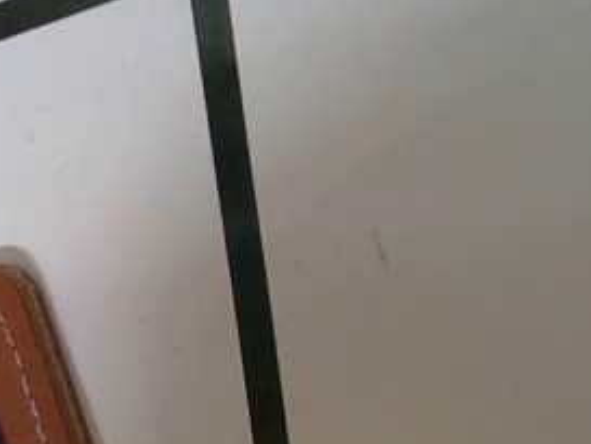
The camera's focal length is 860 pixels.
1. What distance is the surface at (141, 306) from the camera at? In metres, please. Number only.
0.088
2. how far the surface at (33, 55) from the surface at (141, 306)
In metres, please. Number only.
0.029
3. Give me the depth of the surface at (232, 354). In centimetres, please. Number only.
8.4
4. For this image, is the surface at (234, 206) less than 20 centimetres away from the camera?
Yes.
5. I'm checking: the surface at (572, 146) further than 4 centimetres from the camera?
Yes.
